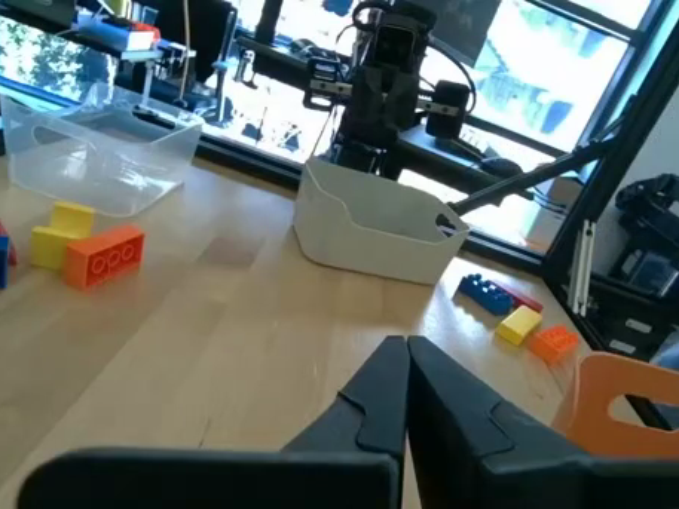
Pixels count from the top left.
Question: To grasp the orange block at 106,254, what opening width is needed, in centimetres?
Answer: 3.6 cm

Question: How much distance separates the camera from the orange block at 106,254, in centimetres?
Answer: 38.2 cm

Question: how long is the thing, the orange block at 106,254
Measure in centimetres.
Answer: 6.6 cm

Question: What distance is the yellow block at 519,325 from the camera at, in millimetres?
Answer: 553 mm

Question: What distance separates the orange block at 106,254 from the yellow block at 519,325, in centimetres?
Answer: 43.0 cm

